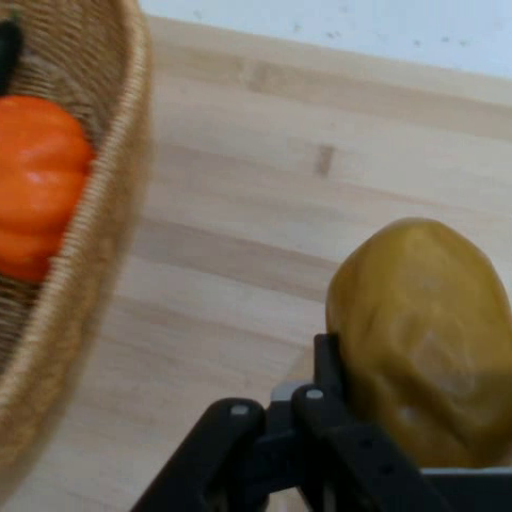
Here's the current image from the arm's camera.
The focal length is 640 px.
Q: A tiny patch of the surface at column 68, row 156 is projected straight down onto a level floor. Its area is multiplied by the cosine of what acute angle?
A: 41°
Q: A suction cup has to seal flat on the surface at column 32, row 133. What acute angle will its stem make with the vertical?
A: 13°
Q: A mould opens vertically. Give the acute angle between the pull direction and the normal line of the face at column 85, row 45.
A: 42°
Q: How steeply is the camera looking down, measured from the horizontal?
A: 62°
